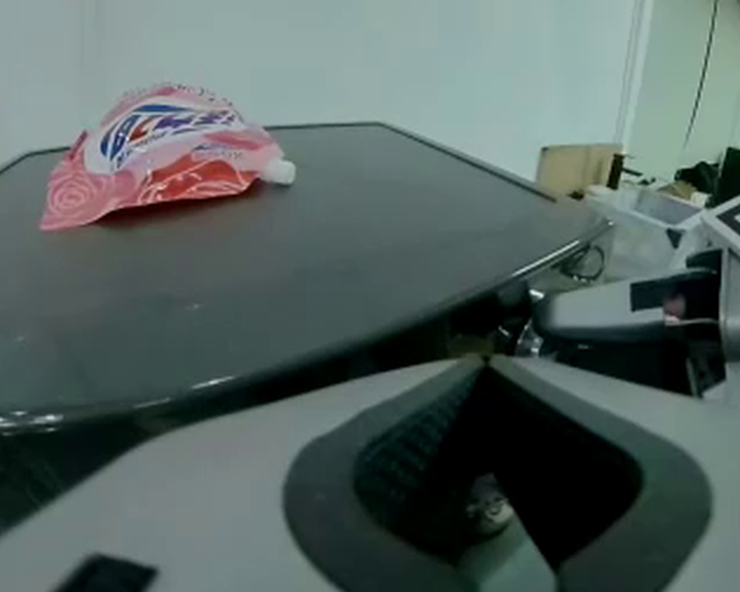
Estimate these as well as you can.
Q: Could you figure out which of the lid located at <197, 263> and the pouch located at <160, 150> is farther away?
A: The pouch
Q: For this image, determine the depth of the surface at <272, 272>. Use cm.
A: 20.6 centimetres
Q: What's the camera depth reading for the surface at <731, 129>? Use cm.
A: 233.6 centimetres
